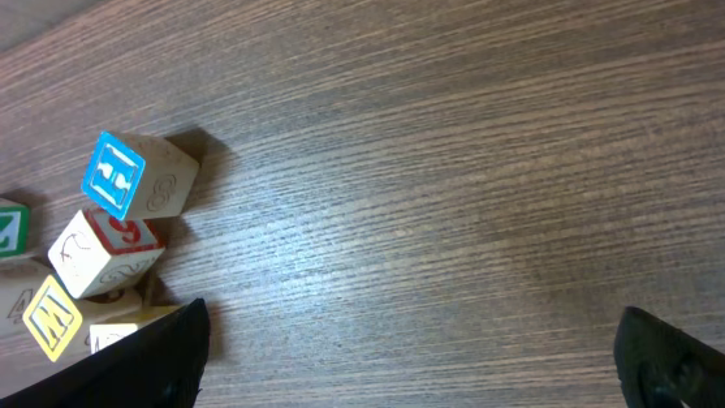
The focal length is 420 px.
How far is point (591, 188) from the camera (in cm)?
15.1
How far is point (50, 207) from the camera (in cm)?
23.5
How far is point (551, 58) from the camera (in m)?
0.16
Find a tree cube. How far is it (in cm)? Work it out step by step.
Position in the image: (139, 175)
Edge pixels: (124, 218), (154, 138)
Size in the image = √((154 − 124)² + (218 − 138)²) = 85 px
Physical size ≈ 3.7 cm
Depth = focal length × physical size ÷ size in the image = 420 × 3.7 ÷ 85 = 18.3 cm
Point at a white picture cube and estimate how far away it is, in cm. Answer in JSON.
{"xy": [24, 273], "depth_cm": 22.3}
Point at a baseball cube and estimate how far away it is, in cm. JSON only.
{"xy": [59, 317], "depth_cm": 18.8}
